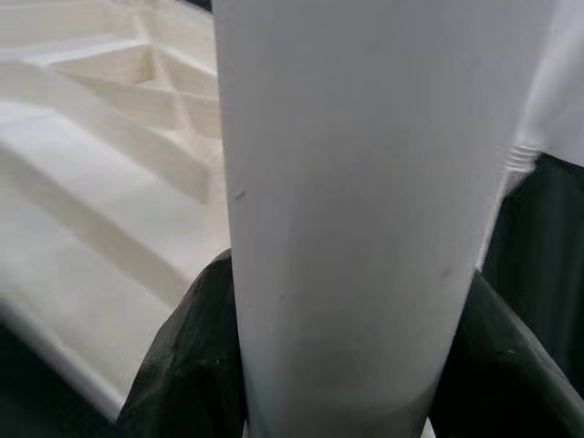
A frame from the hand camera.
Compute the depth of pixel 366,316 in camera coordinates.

5.2 centimeters

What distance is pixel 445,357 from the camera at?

6.0 centimeters

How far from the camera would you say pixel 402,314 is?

5.3 centimeters

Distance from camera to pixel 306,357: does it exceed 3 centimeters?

yes

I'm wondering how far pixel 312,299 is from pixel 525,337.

3.4 centimeters

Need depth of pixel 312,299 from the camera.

5.2 centimeters

